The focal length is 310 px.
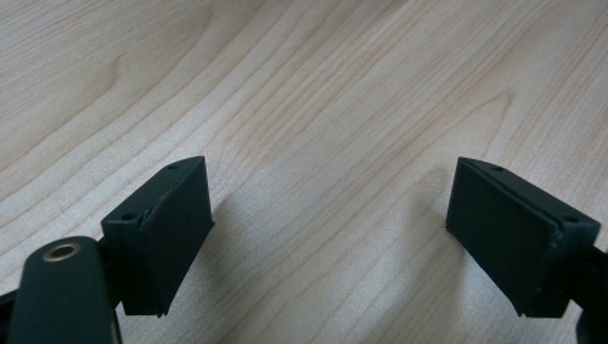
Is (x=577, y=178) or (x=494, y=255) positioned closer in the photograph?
(x=494, y=255)

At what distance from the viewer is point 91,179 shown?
4.35 inches

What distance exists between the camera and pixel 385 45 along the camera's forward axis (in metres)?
0.140

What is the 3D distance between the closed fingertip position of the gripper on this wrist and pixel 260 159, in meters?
0.028

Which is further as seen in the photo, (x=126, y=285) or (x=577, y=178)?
(x=577, y=178)

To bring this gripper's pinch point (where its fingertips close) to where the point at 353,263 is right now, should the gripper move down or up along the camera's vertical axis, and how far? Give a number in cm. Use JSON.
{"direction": "down", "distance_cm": 2.1}

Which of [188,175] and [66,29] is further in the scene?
[66,29]

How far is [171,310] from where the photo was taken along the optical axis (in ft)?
0.301

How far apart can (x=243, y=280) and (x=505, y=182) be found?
76 mm

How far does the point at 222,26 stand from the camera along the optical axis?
14.3 cm

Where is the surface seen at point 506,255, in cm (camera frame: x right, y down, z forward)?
(4.6, 1.9, 7.0)

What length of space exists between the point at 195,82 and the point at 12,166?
0.238 feet

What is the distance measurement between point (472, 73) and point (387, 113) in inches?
1.75

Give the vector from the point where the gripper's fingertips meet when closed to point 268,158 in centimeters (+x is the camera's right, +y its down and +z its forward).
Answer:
(-2.2, -1.3, 0.1)

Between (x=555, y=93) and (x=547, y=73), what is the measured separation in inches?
0.43

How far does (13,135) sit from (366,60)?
0.471 ft

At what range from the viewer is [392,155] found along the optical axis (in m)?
0.115

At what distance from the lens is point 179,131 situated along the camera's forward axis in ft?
0.391

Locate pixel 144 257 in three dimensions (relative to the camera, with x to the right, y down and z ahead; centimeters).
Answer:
(-3.2, 1.7, 6.1)

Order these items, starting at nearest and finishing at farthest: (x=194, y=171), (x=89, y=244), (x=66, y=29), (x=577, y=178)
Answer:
1. (x=89, y=244)
2. (x=194, y=171)
3. (x=577, y=178)
4. (x=66, y=29)

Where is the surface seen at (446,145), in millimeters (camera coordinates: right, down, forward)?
(54, -10, 117)

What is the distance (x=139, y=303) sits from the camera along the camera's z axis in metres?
0.065

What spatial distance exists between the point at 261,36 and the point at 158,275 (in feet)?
0.373

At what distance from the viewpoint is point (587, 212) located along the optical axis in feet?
0.346

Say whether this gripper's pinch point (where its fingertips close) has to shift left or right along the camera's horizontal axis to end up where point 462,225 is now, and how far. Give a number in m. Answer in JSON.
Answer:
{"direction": "right", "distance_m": 0.036}

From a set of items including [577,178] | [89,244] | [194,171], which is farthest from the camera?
[577,178]

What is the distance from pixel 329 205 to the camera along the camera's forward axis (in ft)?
0.350
